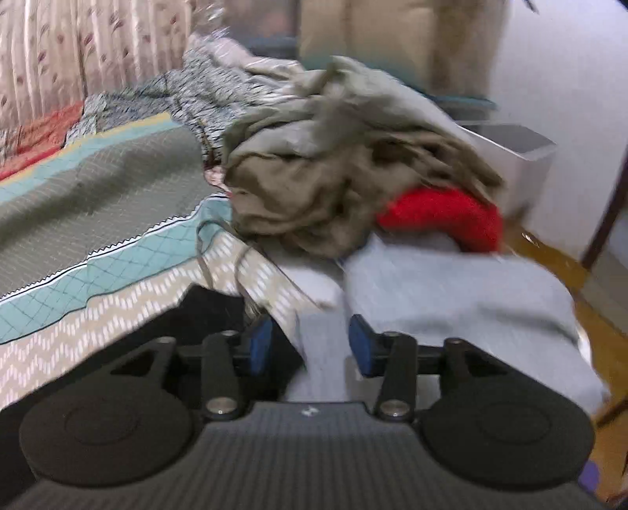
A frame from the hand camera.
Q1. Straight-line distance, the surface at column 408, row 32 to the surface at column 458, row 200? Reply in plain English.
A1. I'd say 35.9 centimeters.

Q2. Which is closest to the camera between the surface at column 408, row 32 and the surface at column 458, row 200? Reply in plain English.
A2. The surface at column 458, row 200.

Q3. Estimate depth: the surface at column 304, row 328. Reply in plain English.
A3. Close to 19.6 centimeters.

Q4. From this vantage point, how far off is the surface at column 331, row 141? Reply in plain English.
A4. I'd estimate 22.5 centimeters.

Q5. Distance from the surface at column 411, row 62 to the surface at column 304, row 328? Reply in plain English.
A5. roughly 45.5 centimeters

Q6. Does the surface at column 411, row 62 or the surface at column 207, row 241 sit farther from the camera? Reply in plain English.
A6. Probably the surface at column 411, row 62.

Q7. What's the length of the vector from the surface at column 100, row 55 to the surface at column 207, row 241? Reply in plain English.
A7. Approximately 110.2 centimeters.

